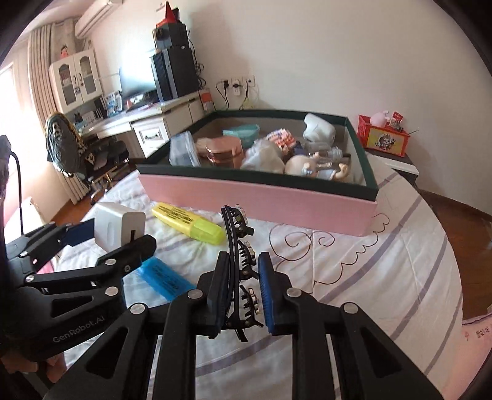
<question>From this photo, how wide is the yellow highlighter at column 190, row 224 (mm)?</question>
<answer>Maybe 24 millimetres.</answer>
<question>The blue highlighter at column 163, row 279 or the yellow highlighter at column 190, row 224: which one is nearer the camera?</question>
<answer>The nearer one is the blue highlighter.</answer>
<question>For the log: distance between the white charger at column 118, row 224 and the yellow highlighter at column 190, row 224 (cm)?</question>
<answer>Best guess: 8.6 centimetres.</answer>
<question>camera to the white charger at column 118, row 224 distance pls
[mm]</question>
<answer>It's roughly 110 millimetres from the lens.</answer>
